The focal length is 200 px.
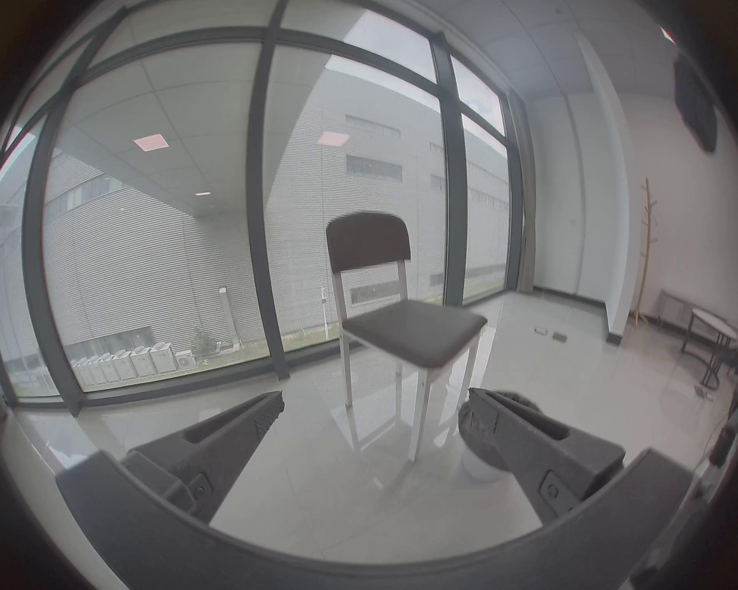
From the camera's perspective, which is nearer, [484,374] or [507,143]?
[484,374]

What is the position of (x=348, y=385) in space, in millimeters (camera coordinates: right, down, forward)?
(-85, 375, 782)

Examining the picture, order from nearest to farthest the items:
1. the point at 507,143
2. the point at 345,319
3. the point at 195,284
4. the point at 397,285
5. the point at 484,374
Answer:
the point at 345,319 → the point at 195,284 → the point at 484,374 → the point at 397,285 → the point at 507,143

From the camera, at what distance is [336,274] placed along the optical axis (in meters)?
0.65

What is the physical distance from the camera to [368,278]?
4.331ft

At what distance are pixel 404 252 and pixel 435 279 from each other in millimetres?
959

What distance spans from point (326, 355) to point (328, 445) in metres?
0.60

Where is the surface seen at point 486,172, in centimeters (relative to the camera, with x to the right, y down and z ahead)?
(130.0, -136.7, 177.4)

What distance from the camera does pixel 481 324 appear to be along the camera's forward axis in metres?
0.60

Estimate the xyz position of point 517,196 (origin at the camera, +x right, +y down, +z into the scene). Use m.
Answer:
(2.002, -1.344, 2.105)

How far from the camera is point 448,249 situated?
162.7 centimetres

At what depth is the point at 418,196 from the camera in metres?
1.39

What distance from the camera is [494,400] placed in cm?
6.8

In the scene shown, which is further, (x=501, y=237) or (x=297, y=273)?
(x=501, y=237)

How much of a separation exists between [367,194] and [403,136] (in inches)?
23.02

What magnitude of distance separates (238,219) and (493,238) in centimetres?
248.2

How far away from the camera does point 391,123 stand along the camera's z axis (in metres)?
1.13

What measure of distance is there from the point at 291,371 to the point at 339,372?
274 millimetres

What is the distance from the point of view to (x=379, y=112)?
1.06 meters

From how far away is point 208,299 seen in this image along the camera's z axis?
0.83 meters

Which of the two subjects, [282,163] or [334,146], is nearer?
[282,163]

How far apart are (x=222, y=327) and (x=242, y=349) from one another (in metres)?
0.17

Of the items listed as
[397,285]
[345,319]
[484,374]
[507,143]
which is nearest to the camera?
[345,319]
